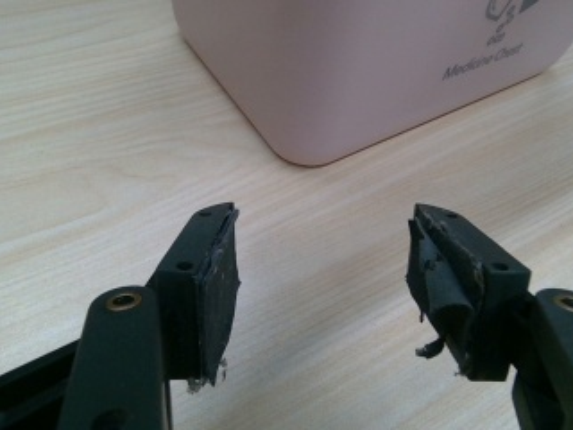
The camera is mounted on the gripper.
[request] Now find how far point 330,318 is from point 126,260. Answer in m. Round it.
[reply] Around 0.08 meters.
[request] Now find how far point 466,58 is from point 13,240. Answer in m. Round it.
[reply] Around 0.21 meters.
[request] Now find how far point 495,262 is from point 59,172. Answer in m. Round it.
[reply] Around 0.17 meters.
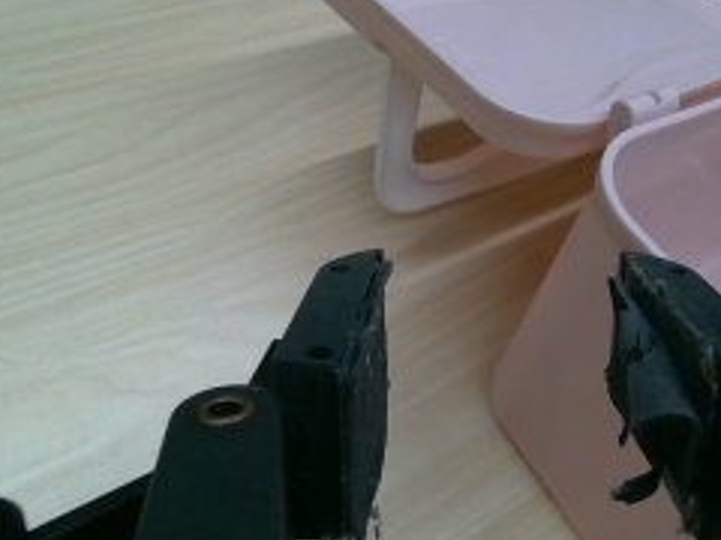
[request] Now find how far point 446,265 is from point 7,142. Answer in m. Round it.
[reply] Around 0.20 meters.
[request] Now find how far point 328,343 is from point 677,334. Answer in m. Round it.
[reply] Around 0.04 meters.
[request] Now find how far point 521,220 is from point 19,130. Answer in m. Round it.
[reply] Around 0.23 meters.
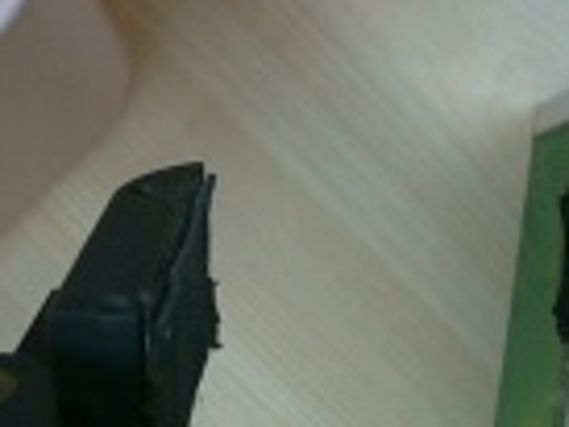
[request] Now find how far point 280,122 is from point 558,143. Answer in m. Round it.
[reply] Around 0.08 meters.
[request] Now find how far point 105,391 is from point 542,26. Answer in m. Round it.
[reply] Around 0.22 meters.
[request] Now find how far point 396,267 is from point 359,383. Answer in m. Round it.
[reply] Around 0.03 meters.
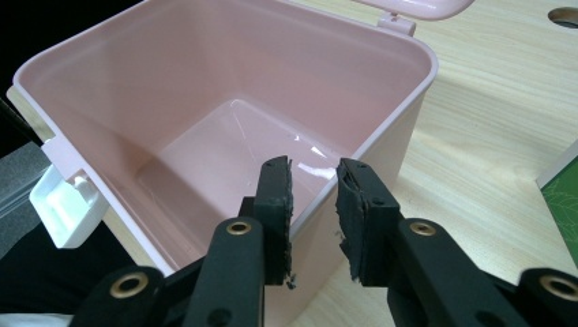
[request] Now find how far point 132,145 is from point 161,205. Answer in m. Round it.
[reply] Around 0.06 meters.
[request] Now find how far point 348,187 is from point 255,166. Answer in m. Round it.
[reply] Around 0.20 meters.
[request] Now find how far point 327,22 is from point 360,70. Answer in m. Round it.
[reply] Around 0.04 meters.
